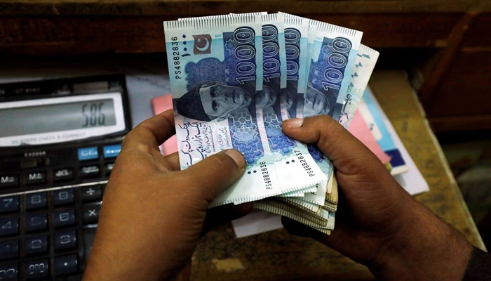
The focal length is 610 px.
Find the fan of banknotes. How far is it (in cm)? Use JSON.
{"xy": [261, 97], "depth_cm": 44.5}
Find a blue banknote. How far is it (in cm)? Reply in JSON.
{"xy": [229, 104], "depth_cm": 44.2}
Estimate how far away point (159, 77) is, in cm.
55.3
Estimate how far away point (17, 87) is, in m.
0.50
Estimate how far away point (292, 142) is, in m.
0.44
